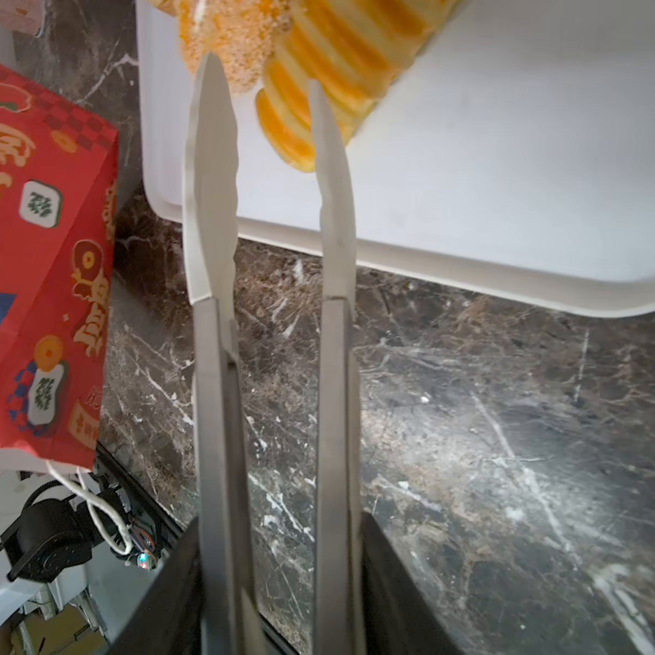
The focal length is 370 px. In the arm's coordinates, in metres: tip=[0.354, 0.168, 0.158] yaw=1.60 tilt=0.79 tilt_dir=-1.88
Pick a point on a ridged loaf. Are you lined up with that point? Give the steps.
Ridged loaf: pixel (332, 69)
Where the gripper would land, going straight down: (464, 376)
Error right in the picture ≈ -0.060 m
Error up in the picture ≈ 0.141 m
Picture right, in the arm's axes = (cos(yaw), sin(yaw)) = (cos(1.60), sin(1.60)) = (-0.029, 1.000)
Picture up, in the arm's axes = (-sin(yaw), cos(yaw)) = (-1.000, -0.029)
Move = error right × picture right + error up × picture up = -0.060 × (-0.029, 1.000) + 0.141 × (-1.000, -0.029) = (-0.139, -0.064) m
Target = tip + move = (0.354, 0.168) + (-0.139, -0.064) = (0.215, 0.104) m
Length of the move = √((-0.139)² + (-0.064)²) = 0.153 m
Lined up (within 0.02 m)? 0.153 ≥ 0.02, so no
